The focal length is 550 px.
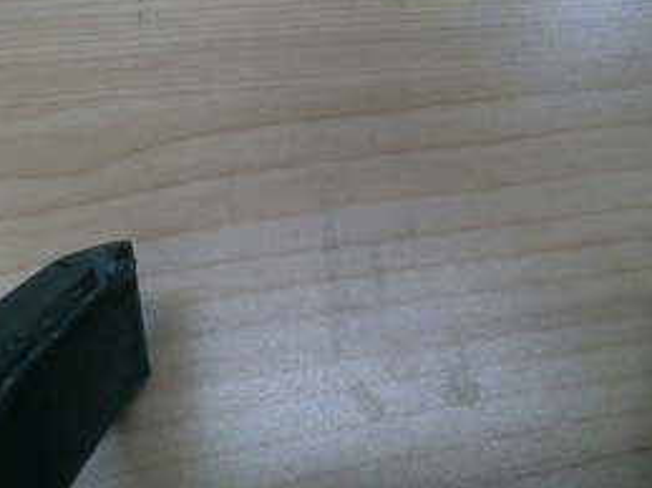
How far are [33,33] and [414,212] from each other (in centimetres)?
10.6

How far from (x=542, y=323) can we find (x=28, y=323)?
3.46 inches

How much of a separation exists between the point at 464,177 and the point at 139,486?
0.09 m

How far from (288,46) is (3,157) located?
71 millimetres

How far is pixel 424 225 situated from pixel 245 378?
0.05 metres

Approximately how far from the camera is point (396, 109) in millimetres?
127

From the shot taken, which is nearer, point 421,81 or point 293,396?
point 293,396

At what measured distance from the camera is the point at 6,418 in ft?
0.20

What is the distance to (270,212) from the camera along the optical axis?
0.12 m

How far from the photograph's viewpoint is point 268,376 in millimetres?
106

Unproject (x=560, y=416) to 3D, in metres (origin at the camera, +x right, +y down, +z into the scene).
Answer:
(0.043, 0.032, 0.100)

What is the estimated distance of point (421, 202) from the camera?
0.12 m

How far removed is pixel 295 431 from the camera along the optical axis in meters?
0.10

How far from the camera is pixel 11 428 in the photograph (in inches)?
2.50

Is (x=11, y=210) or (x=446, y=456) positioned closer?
(x=446, y=456)

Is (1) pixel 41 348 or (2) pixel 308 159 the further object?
(2) pixel 308 159

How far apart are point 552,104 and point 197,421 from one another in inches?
4.11

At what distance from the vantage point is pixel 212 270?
0.375 ft

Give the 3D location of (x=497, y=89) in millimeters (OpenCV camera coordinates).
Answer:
(41, -37, 129)

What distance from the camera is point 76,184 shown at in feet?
0.40

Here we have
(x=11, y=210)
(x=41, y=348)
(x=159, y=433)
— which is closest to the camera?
(x=41, y=348)

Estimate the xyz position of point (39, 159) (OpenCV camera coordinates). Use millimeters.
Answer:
(-65, -19, 126)

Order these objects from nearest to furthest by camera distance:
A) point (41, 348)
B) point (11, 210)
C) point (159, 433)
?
point (41, 348) < point (159, 433) < point (11, 210)
